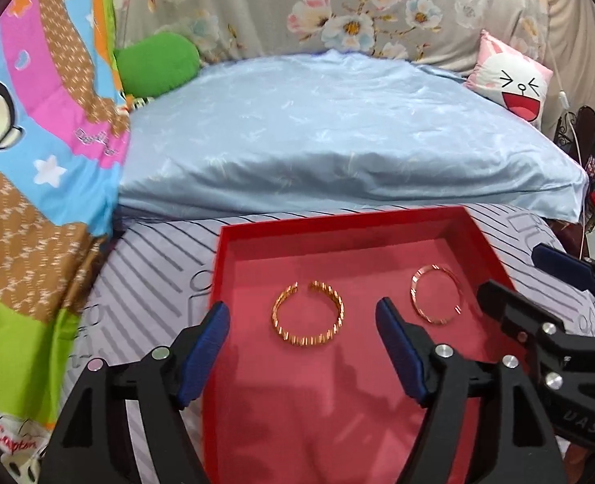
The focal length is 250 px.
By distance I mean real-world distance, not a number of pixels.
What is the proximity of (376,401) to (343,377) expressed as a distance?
0.108 ft

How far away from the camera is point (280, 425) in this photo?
143 millimetres

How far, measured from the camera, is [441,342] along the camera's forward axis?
17.4cm

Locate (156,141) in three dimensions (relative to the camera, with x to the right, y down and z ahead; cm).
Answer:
(-25.5, -17.8, 37.1)

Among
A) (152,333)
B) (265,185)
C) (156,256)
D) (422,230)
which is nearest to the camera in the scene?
(152,333)

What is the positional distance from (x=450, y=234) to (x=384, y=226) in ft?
0.282

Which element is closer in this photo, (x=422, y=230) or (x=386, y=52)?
(x=422, y=230)

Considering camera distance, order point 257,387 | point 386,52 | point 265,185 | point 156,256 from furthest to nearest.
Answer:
1. point 386,52
2. point 265,185
3. point 156,256
4. point 257,387

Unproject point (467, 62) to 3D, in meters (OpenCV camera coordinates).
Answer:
(0.758, -0.796, 0.693)

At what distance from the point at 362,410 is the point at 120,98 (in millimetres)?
798

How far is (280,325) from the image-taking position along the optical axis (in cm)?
19.7

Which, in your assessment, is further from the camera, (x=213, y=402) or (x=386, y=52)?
(x=386, y=52)

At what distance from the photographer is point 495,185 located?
0.341 meters

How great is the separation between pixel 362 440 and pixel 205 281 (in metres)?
0.197

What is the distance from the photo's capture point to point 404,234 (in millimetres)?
233

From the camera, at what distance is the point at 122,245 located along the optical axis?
26.8cm

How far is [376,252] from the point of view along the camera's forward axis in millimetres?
239

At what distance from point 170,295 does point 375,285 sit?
19.8 cm

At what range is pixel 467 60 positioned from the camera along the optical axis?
688mm

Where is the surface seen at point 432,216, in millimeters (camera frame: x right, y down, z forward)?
(132, -25, 218)

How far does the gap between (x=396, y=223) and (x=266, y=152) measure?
0.192m

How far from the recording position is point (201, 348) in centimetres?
8.4

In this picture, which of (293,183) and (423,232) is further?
(293,183)
